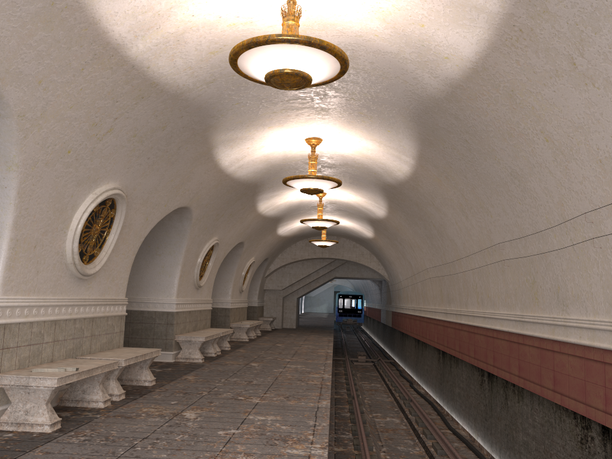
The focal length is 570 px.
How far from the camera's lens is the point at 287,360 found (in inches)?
483

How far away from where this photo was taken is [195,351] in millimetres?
11261

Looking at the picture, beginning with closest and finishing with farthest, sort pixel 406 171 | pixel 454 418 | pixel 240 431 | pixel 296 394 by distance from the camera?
pixel 240 431
pixel 296 394
pixel 406 171
pixel 454 418

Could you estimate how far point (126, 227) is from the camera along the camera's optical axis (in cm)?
799

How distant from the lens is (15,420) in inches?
207

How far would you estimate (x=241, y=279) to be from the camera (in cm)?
1834

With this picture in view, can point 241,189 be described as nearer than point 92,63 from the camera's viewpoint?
No

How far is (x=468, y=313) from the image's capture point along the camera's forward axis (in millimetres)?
10255

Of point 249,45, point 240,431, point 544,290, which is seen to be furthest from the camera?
point 544,290

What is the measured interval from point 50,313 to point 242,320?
1336 centimetres

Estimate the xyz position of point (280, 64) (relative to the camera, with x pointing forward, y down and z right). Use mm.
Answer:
(4520, -1311, -207)

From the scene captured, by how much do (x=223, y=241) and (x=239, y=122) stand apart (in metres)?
6.01

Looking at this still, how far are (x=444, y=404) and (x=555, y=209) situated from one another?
822cm

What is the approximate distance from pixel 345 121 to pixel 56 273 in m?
4.54

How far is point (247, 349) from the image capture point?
14.5 metres

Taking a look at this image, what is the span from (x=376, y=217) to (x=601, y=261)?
1062 centimetres

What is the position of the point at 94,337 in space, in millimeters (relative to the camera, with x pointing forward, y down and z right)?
(7470, 1428, -2792)

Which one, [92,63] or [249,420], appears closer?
[92,63]

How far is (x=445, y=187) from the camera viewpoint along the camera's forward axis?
886cm

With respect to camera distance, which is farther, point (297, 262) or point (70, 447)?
point (297, 262)

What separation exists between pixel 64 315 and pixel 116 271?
1498 millimetres

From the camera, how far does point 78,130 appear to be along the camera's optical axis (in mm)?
5638

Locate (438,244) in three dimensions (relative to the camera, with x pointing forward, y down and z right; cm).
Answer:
(1164, 30, 272)
